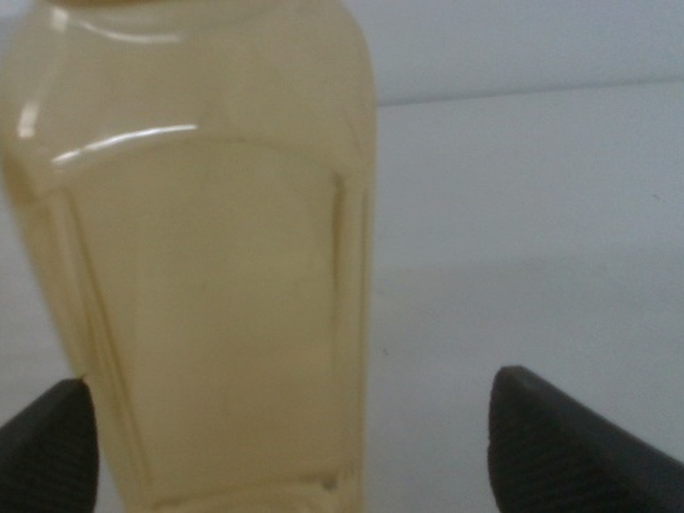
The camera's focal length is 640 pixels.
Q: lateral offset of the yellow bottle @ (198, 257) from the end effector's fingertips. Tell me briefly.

For the yellow bottle @ (198, 257): 35 millimeters left.

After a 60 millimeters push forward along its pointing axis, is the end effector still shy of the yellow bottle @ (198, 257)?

yes

